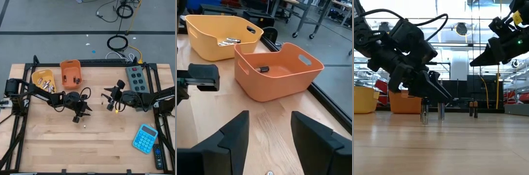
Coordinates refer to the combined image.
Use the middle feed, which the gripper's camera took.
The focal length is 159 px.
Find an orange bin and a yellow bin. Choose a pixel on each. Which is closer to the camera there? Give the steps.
Orange bin: at (277, 70), depth ≈ 47.0 cm
Yellow bin: at (221, 36), depth ≈ 54.0 cm
Comparison: 47.0 < 54.0
Answer: orange bin
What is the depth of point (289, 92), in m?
0.37
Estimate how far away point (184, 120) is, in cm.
26.5
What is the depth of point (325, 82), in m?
2.34
